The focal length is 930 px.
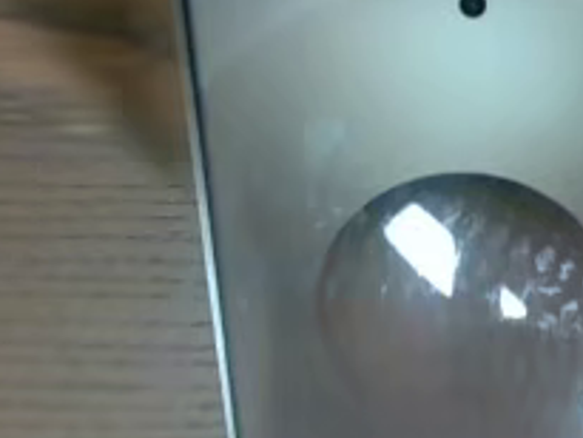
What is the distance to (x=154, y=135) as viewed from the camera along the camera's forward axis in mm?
146

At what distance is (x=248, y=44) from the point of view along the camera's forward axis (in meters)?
0.128

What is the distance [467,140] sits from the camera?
5.03 inches

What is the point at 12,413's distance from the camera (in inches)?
6.77

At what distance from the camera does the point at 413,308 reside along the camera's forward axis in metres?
0.140

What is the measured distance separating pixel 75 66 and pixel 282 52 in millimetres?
33

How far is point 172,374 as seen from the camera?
0.535 feet

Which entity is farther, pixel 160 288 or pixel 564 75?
pixel 160 288

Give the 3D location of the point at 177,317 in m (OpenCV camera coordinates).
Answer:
(-0.018, 0.016, 0.158)

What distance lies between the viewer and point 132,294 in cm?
15.8

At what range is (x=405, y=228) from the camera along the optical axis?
13.5 cm

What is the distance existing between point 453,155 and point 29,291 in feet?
0.244

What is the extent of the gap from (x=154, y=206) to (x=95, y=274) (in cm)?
1.7

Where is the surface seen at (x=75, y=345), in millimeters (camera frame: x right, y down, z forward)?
(-35, 22, 164)

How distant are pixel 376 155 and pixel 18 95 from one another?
0.053m

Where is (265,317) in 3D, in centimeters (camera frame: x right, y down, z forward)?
(-0.3, 1.5, 14.5)

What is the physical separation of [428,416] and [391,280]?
0.084 ft

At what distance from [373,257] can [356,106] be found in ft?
0.075

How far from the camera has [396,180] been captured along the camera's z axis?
5.20 inches

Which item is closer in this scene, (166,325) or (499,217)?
(499,217)
